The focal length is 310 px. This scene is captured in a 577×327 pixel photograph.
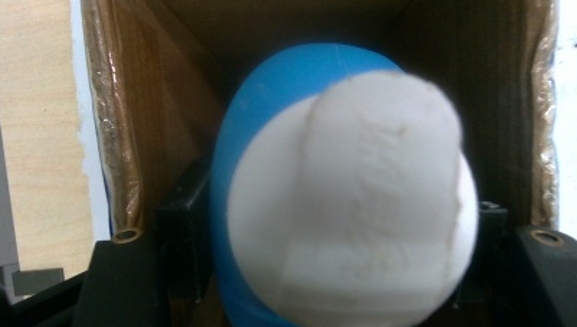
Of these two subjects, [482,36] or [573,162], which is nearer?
[482,36]

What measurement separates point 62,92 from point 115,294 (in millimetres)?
262

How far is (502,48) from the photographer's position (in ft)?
0.258

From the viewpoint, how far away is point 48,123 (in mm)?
253

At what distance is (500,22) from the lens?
0.257ft

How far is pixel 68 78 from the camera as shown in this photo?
250 millimetres

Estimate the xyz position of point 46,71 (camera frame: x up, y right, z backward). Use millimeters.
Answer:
(75, -198, -251)

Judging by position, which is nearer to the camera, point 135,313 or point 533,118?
point 135,313

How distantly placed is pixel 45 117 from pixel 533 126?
316mm

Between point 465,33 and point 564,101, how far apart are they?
194mm

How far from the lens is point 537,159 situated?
7.5 centimetres

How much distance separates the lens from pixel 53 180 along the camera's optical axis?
25.5 cm

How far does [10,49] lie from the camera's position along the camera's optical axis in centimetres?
25.3

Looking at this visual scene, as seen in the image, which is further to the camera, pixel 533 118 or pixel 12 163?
pixel 12 163

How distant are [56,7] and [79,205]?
16.1cm

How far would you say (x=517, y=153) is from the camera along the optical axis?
0.080 metres

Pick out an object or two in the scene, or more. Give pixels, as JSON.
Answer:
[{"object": "blue-and-white toy", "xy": [346, 200]}]

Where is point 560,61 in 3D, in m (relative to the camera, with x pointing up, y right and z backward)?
(0.072, 0.193, -0.223)
